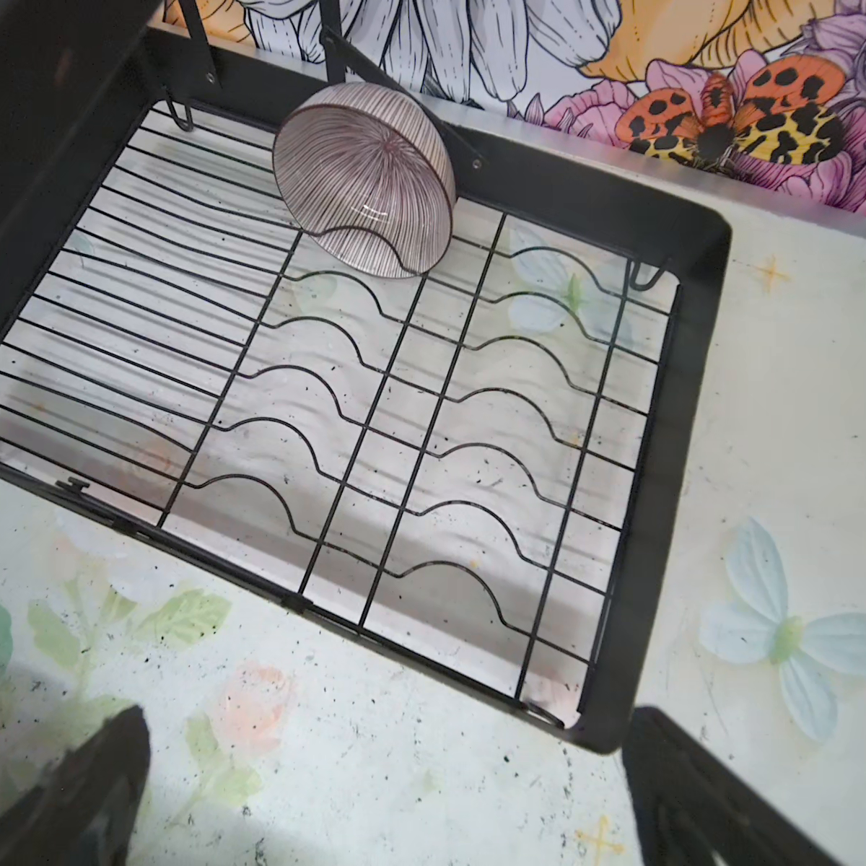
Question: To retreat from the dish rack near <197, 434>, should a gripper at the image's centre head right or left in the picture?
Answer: Right.

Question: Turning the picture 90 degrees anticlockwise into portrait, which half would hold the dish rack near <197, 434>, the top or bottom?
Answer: Bottom.

